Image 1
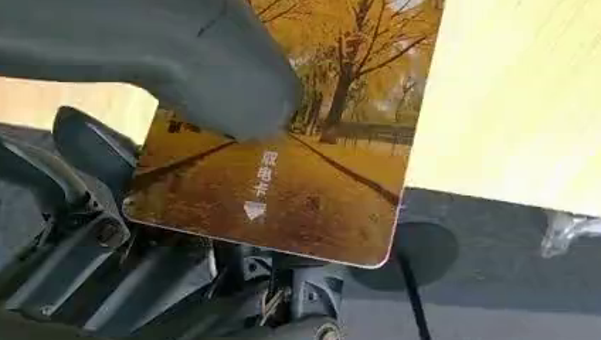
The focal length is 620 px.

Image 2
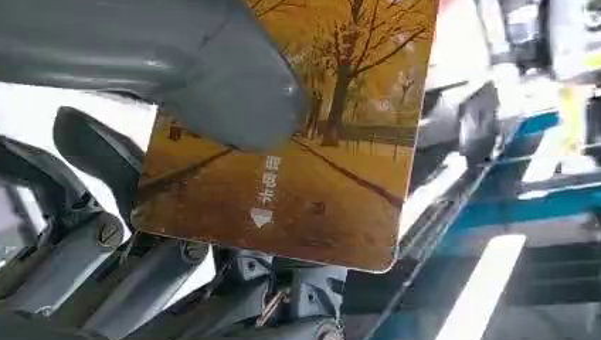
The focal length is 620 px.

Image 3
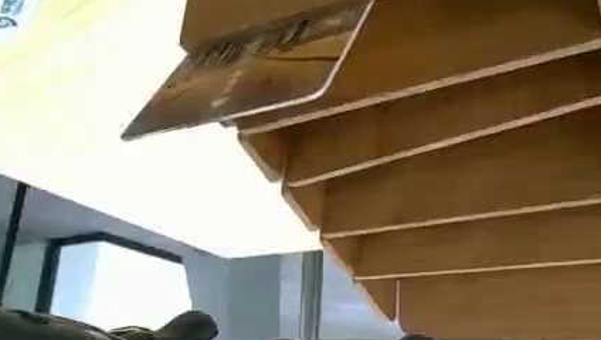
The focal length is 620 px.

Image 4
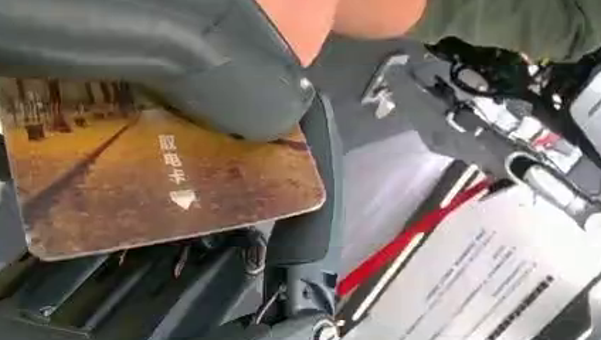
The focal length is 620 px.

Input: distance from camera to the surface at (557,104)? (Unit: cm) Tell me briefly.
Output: Close to 188 cm.
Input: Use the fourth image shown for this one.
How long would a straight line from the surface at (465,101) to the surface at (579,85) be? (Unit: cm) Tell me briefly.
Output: 38 cm or so.
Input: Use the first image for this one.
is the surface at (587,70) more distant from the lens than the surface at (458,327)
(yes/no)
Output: no
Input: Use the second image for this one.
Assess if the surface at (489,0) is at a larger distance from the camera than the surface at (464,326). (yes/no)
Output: no
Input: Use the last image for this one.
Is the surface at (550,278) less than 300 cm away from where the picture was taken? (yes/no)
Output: no
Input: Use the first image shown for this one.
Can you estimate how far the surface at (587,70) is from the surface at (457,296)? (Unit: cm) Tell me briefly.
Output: They're about 166 cm apart.
